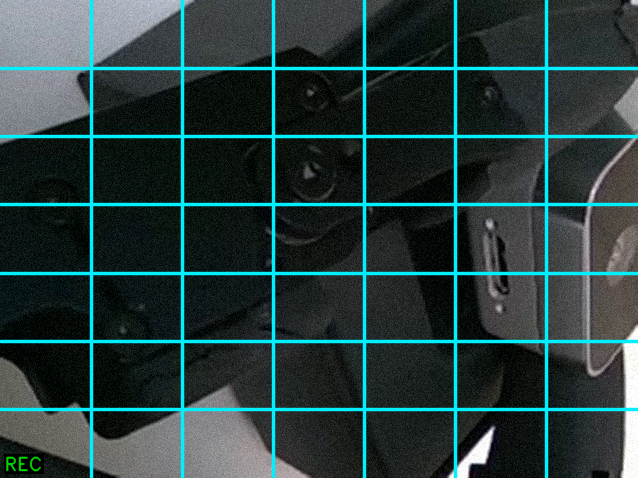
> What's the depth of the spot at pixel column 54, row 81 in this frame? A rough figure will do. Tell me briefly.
157 mm.
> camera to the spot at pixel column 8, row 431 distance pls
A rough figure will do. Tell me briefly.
I'd say 155 mm.
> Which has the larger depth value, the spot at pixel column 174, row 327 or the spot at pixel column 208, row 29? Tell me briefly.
The spot at pixel column 208, row 29, I'd say.
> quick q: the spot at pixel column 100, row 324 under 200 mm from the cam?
Yes
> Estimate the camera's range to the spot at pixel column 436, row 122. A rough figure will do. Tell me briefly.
The spot at pixel column 436, row 122 sits about 104 mm away.
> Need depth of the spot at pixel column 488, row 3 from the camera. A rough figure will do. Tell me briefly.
That's 158 mm.
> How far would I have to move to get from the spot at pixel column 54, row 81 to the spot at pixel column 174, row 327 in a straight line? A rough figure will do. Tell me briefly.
Just about 82 mm.
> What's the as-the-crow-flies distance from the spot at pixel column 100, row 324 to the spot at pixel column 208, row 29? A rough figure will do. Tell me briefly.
Roughly 86 mm.
